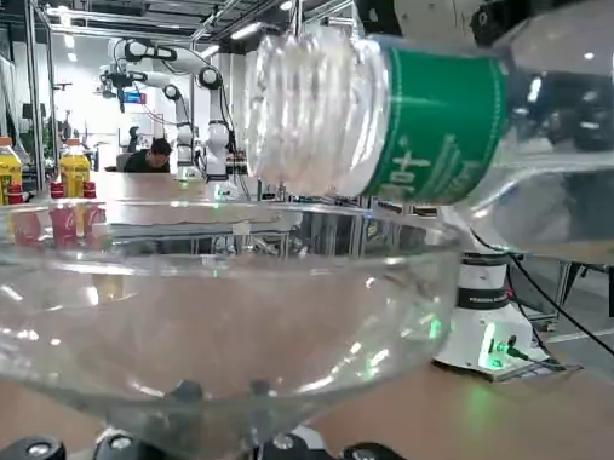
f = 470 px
> Report the depth value at the funnel at (x=193, y=305). Give it in metres.
0.087 meters
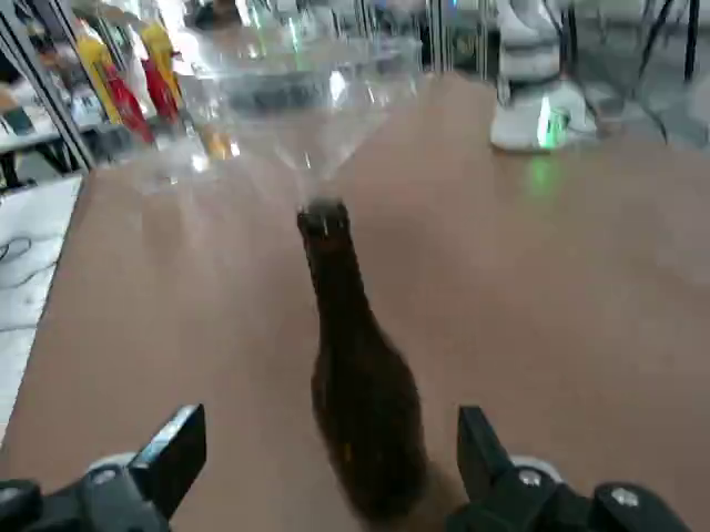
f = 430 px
> Report the depth value at the bottle at (x=361, y=388). Give it in metres.
0.292 meters
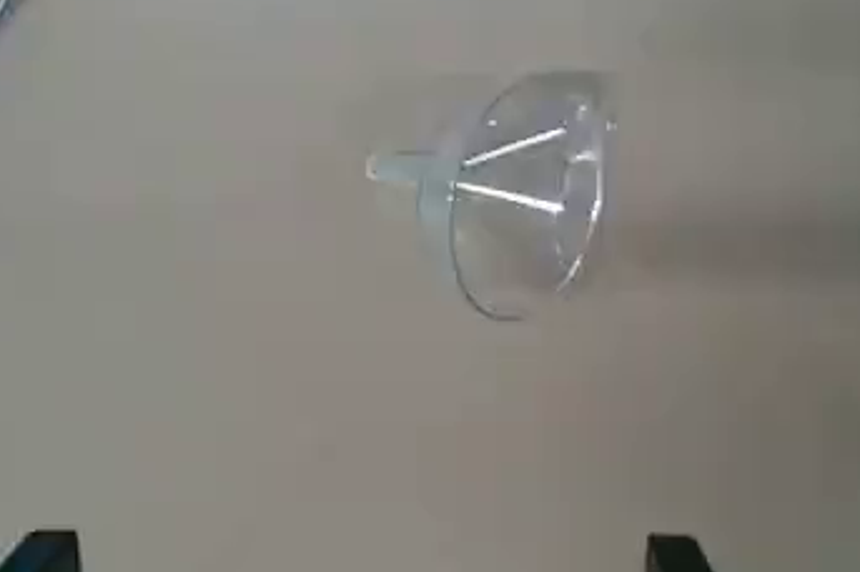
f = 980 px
> Report the depth value at the funnel at (x=517, y=204). Give it in metres.
0.495 meters
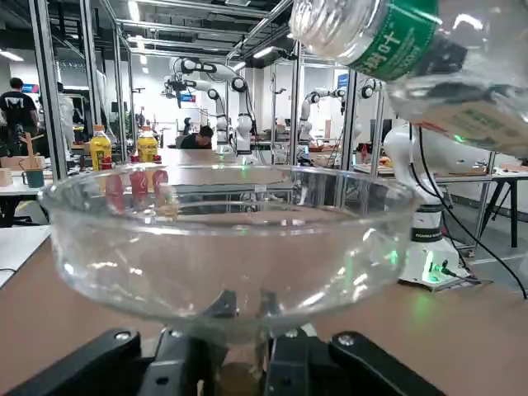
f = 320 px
> Report the depth value at the drink at (x=388, y=41). Give it in metres.
0.264 meters
